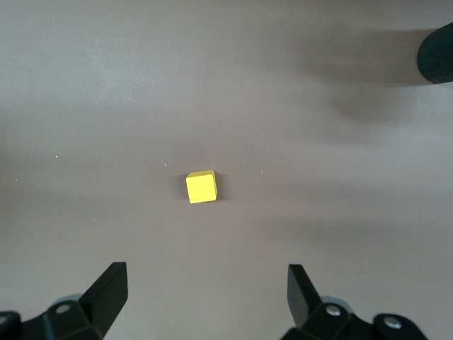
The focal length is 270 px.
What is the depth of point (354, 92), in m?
0.506
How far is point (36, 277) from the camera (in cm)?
60.1
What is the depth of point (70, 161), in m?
0.548
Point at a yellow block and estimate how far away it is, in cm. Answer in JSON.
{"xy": [202, 188], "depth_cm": 50.0}
